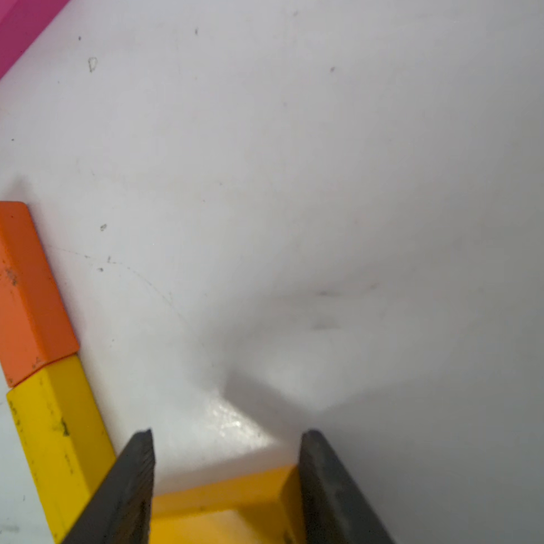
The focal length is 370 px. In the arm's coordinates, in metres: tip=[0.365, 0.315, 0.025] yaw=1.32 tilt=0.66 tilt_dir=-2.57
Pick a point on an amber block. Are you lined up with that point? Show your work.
Amber block: pixel (223, 537)
Going straight down, the gripper lands at: (247, 435)
Error right in the picture: about 0.001 m
Error up in the picture: about -0.017 m
Picture right, in the arm's axes = (cos(yaw), sin(yaw)) = (cos(1.32), sin(1.32)) = (0.248, 0.969)
Picture up, in the arm's axes = (-sin(yaw), cos(yaw)) = (-0.969, 0.248)
Move = error right * picture right + error up * picture up = 0.001 * (0.248, 0.969) + (-0.017) * (-0.969, 0.248) = (0.017, -0.003) m
Goal = tip + move = (0.365, 0.315) + (0.017, -0.003) = (0.382, 0.312) m
Length of the move = sqrt(0.017^2 + (-0.003)^2) = 0.017 m
Lined up (within 0.02 m)? 0.017 < 0.02, so yes
